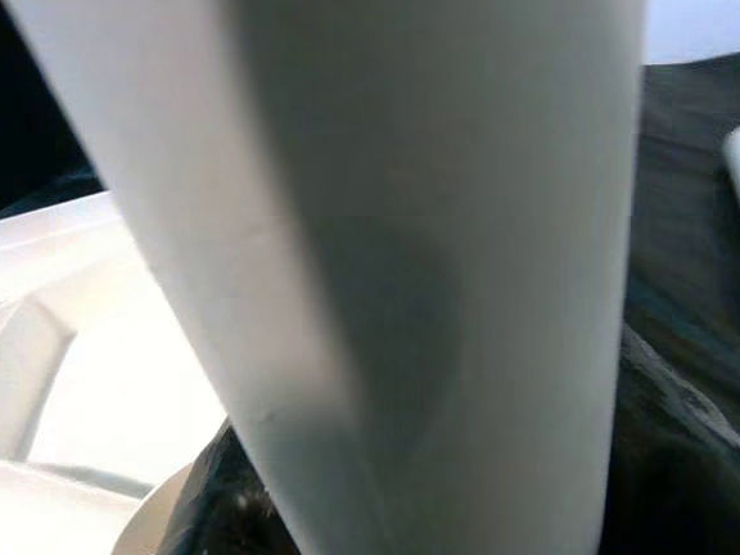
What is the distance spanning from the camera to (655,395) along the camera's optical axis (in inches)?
2.49

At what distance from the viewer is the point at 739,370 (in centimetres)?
21.9

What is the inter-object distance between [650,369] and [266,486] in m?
0.05

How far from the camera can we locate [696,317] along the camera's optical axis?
0.25 metres

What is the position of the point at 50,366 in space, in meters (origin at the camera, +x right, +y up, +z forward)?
(-0.158, -0.044, 0.263)

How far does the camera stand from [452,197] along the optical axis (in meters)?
0.05

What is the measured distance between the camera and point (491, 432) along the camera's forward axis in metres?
0.06

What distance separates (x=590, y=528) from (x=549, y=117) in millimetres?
47

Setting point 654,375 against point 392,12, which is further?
point 654,375

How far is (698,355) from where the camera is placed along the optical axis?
0.23 meters

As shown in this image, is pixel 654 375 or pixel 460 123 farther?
pixel 654 375

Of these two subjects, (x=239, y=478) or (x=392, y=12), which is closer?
(x=392, y=12)

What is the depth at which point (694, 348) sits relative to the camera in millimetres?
231

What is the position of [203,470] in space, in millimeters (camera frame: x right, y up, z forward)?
(-21, -24, 66)

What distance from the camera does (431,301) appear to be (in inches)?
1.94

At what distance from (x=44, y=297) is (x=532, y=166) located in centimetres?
29.7

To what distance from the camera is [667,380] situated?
0.07 m

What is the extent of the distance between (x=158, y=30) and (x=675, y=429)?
2.64 inches

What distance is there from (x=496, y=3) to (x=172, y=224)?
0.04 meters

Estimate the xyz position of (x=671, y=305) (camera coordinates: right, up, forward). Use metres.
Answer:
(0.152, -0.014, 0.257)
